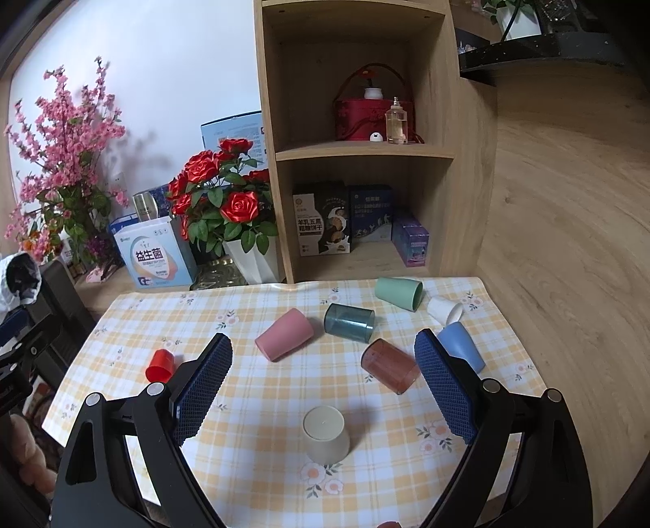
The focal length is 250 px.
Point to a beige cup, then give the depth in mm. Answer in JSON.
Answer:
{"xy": [326, 435], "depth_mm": 256}

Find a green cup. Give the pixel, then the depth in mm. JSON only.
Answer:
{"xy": [399, 293], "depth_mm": 559}

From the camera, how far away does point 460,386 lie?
0.071 metres

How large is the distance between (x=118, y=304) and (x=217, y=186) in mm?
612

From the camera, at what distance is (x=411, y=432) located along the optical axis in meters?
0.328

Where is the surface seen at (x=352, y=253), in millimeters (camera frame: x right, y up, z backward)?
(109, 60, -871)

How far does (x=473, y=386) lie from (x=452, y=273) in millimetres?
683

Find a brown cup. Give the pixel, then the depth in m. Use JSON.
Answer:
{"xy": [389, 366], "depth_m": 0.388}

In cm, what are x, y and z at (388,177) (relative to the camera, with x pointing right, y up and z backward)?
(25.0, 34.3, -86.1)

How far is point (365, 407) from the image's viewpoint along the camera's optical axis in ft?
1.250

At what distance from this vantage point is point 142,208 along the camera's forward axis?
733mm

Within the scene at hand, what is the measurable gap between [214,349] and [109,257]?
126.9 cm

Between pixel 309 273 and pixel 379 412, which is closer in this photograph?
pixel 379 412

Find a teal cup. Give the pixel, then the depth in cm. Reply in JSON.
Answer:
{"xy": [349, 322], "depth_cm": 49.0}

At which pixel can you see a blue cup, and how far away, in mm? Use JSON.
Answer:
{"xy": [463, 350], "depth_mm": 394}

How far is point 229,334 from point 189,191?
0.343 meters

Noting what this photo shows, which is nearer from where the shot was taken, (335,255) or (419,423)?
(419,423)

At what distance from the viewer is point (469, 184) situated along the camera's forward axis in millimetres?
523

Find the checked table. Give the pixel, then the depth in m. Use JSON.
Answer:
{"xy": [260, 390], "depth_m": 0.423}

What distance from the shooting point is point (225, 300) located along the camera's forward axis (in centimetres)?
65.9

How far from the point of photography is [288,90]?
683mm

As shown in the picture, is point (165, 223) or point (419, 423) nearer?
point (419, 423)

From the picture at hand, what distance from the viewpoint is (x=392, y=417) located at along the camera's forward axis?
0.358 m
